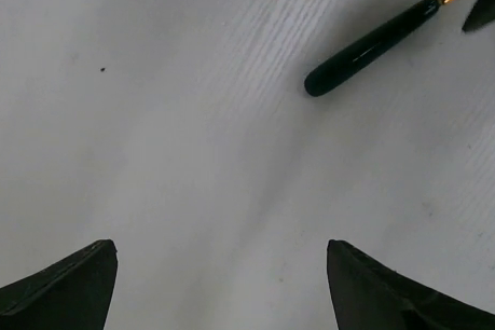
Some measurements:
Q1. Determine how far the end effector tips are from the green handle located at x=372, y=46.
A: 91 millimeters
B: 159 millimeters
A1. B

